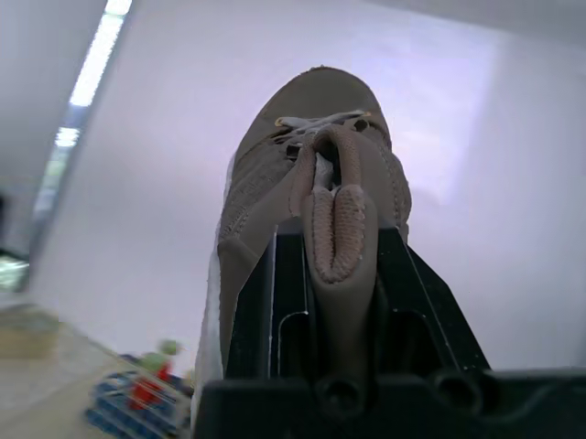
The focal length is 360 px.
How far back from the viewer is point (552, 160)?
0.830 m

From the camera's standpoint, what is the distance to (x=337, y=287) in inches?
2.48

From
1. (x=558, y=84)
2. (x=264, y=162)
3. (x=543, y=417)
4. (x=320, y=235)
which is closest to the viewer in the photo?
(x=543, y=417)

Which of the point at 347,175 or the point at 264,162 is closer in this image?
the point at 347,175

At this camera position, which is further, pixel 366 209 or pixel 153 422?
pixel 153 422

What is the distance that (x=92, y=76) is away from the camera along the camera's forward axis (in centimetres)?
100.2

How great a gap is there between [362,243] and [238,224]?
57 millimetres

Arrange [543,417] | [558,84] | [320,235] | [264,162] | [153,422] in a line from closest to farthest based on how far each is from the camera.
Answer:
1. [543,417]
2. [320,235]
3. [264,162]
4. [153,422]
5. [558,84]

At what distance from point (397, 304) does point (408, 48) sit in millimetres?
995

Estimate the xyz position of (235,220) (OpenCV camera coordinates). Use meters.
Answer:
(-0.020, 0.000, 0.120)

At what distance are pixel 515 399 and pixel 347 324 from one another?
0.088 feet

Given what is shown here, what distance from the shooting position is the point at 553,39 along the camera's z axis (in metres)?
0.845

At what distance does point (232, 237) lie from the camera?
112 mm

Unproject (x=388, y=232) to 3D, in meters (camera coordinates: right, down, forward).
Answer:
(0.019, 0.002, 0.076)

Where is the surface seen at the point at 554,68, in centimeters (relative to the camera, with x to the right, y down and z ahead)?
(61.0, -36.4, 84.1)

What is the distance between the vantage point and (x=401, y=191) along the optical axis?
110 millimetres

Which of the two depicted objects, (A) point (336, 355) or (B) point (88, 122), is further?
(B) point (88, 122)

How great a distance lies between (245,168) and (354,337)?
0.101 metres

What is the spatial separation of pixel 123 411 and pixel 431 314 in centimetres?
59.2

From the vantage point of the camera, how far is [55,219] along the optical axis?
998 millimetres

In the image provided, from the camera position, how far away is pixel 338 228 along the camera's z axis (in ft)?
0.235

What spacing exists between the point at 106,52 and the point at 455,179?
39.55 inches

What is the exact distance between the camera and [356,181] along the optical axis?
0.084 metres
